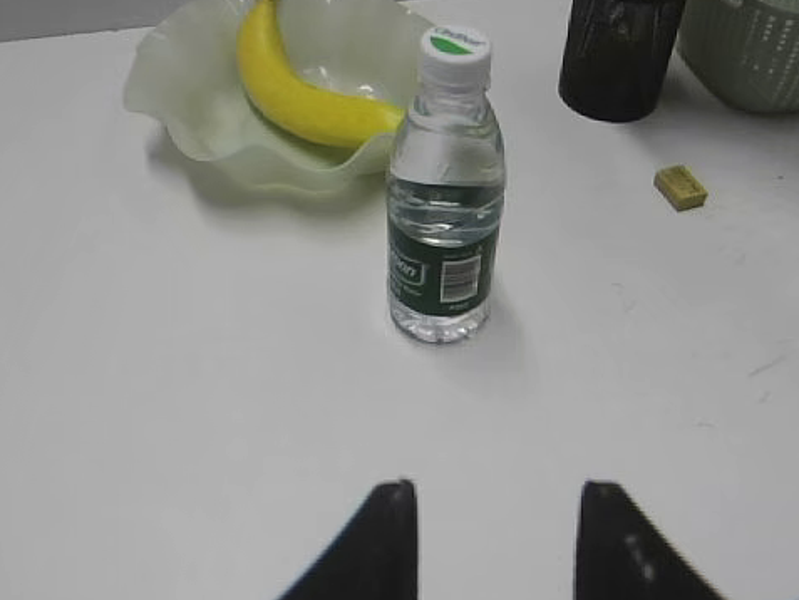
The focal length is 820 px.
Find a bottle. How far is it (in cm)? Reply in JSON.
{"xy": [446, 173], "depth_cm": 37.6}
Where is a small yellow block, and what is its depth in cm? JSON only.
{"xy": [675, 183], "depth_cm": 55.4}
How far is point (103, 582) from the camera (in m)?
0.36
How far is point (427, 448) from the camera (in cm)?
41.4
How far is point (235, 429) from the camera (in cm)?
41.2
